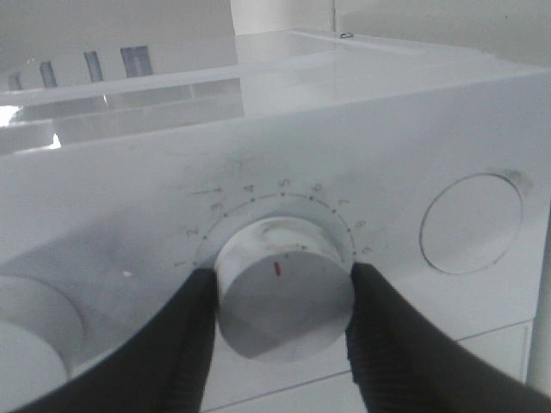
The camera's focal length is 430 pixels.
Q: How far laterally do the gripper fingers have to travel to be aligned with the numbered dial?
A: 0.2 cm right.
